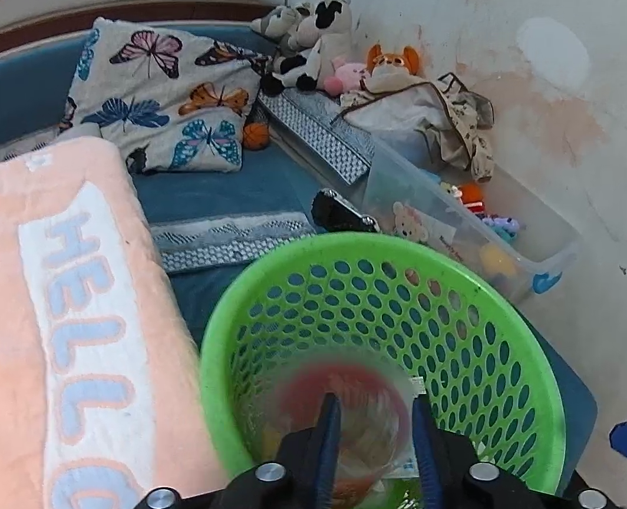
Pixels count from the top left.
How much more remote from the camera is the spot at pixel 293,234 than the spot at pixel 451,226? Report lengths in mm.
191 mm
Give the depth of the spot at pixel 376,9 relative to the camera. Report lengths in mm.
968 mm
Is the spot at pixel 233,286 less than 200 mm out from the lens?
no
Estimate how far the spot at pixel 293,234 lies from the spot at pixel 138,327 in the physical scene. Report lengths in mm.
590 mm
